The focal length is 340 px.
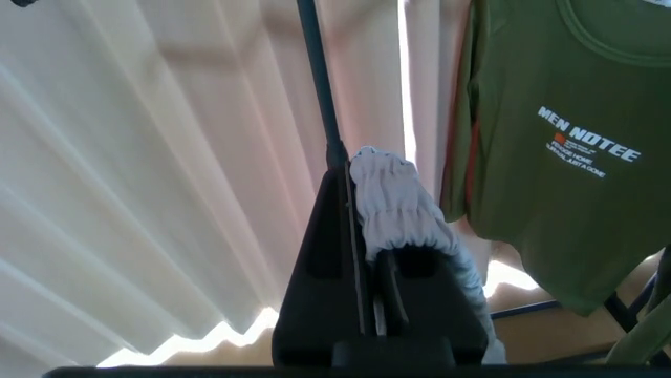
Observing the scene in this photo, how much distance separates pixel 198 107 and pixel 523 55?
21.81 inches

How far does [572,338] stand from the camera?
103.7 centimetres

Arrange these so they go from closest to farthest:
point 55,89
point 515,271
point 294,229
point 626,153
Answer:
point 626,153 → point 55,89 → point 294,229 → point 515,271

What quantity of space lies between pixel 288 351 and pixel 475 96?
0.680 meters

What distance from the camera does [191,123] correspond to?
0.642 metres

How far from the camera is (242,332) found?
4.372 ft

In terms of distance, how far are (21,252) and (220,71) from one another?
70.8 centimetres

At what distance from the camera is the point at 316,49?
0.400 metres

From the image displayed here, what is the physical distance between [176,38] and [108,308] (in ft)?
3.014

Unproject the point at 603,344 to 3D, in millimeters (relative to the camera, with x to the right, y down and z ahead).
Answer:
(818, 460, 1009)

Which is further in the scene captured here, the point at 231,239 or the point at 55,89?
the point at 231,239

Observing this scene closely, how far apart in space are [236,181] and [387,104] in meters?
0.364

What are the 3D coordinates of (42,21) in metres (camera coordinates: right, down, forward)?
(-0.433, -0.255, 0.512)

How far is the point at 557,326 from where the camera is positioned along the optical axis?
1068mm

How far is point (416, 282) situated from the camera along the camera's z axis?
83 mm

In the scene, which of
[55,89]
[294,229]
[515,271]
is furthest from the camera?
[515,271]

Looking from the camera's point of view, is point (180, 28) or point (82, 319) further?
point (82, 319)

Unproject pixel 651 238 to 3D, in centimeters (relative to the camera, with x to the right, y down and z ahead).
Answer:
(48.0, 7.1, 50.3)

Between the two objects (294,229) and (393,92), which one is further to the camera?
(294,229)

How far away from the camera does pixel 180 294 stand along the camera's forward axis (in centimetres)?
108.6

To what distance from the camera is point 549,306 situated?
1.106 m

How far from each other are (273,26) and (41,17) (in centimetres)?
34.1

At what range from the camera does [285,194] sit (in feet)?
2.807
